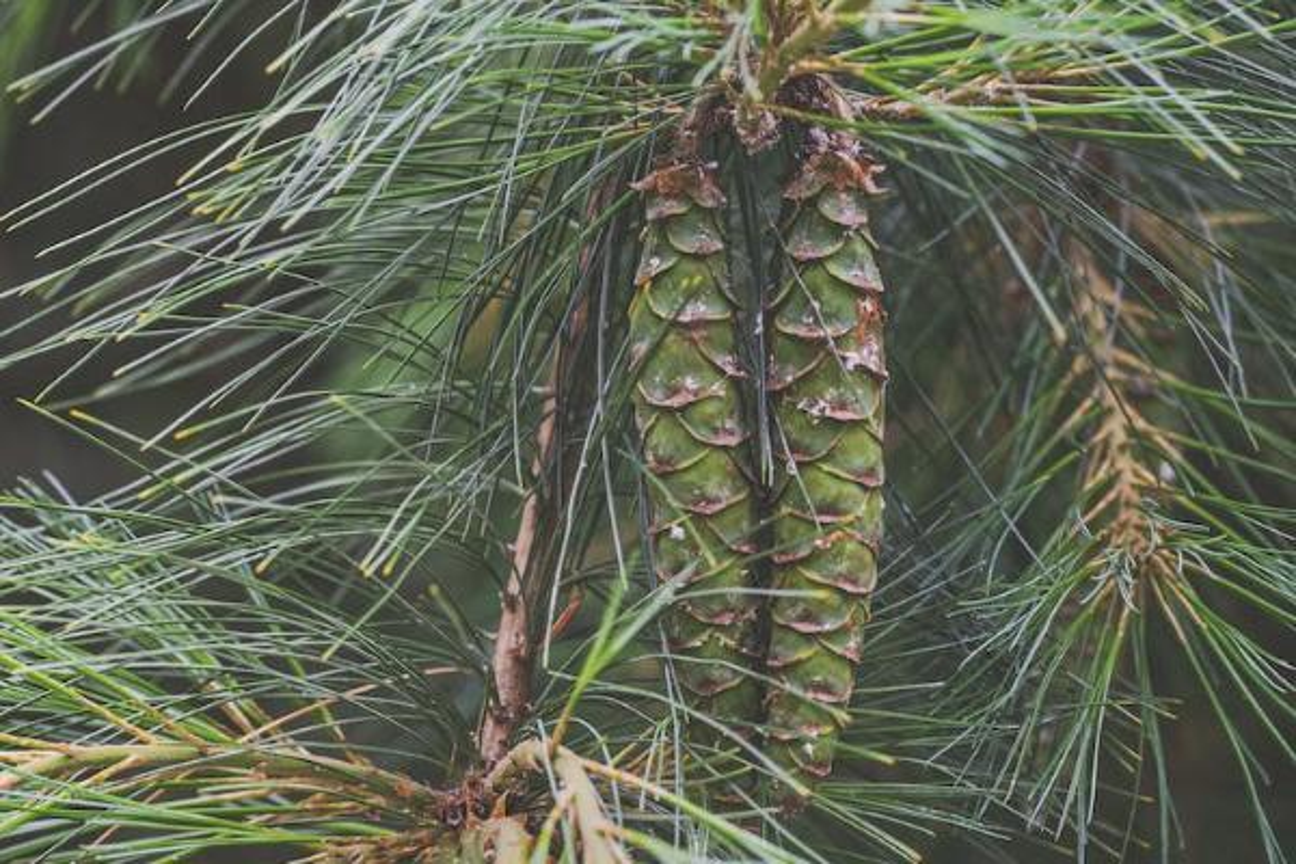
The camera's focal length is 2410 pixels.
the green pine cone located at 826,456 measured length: 14.1 cm
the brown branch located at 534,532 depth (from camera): 60.7 cm
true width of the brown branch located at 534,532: 0.9 cm
